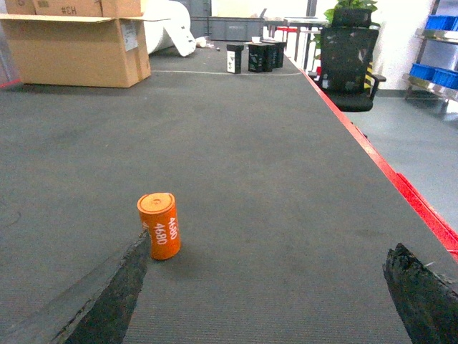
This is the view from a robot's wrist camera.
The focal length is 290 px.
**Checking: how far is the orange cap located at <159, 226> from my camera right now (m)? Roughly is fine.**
Estimated at 0.34 metres.

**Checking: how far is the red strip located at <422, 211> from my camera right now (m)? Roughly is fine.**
Estimated at 0.49 metres.

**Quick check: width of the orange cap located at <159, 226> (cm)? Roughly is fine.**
4 centimetres, roughly.

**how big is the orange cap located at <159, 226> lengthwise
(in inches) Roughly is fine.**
About 3 inches.

